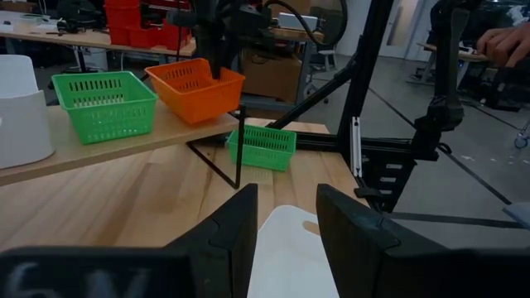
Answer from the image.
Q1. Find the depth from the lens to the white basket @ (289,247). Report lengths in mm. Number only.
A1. 425

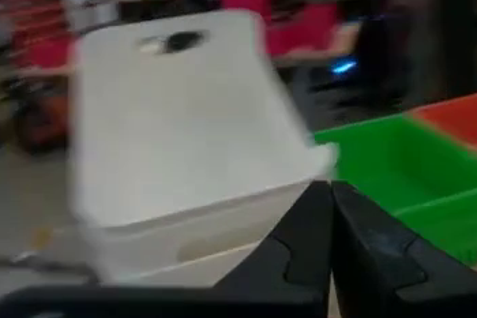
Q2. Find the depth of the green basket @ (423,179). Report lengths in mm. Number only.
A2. 388

